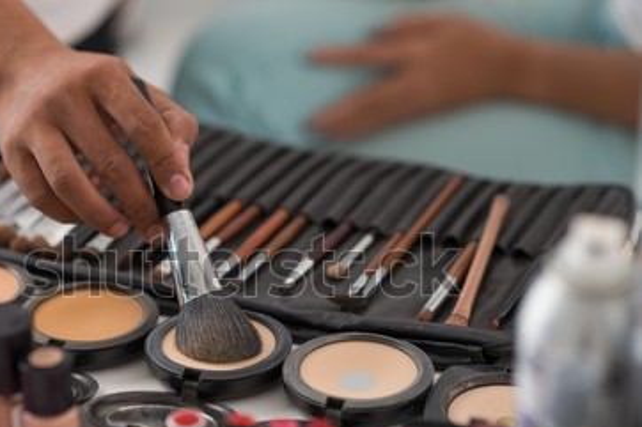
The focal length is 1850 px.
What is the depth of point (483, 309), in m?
1.061
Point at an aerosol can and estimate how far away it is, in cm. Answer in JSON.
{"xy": [568, 381], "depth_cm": 73.1}
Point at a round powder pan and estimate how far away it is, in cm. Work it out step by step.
Position in the image: (359, 378)
Edge pixels: (284, 376), (430, 381)
Apparent size = sqrt((430 - 284)^2 + (381 - 376)^2) = 146 px
Physical size: about 7.7 cm
Distance from the camera = focal length * physical size / apparent size = 1850 * 7.7 / 146 = 97.6 cm
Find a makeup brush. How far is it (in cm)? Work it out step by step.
Position in the image: (201, 287)
Edge pixels: (137, 78), (226, 362)
Apparent size = sqrt((226 - 137)^2 + (362 - 78)^2) = 298 px
Physical size: about 15.9 cm
Distance from the camera = focal length * physical size / apparent size = 1850 * 15.9 / 298 = 98.7 cm
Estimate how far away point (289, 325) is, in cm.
104.2
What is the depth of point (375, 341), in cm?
101.4
